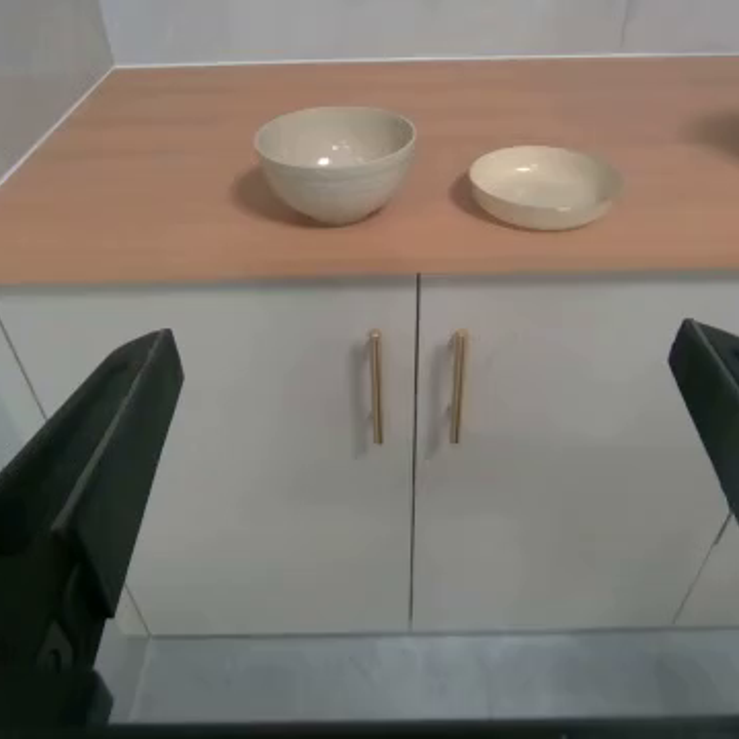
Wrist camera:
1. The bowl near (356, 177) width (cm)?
11.8 cm.
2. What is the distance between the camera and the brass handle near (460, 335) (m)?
0.609 m.
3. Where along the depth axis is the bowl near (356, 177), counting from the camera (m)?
0.532 m.
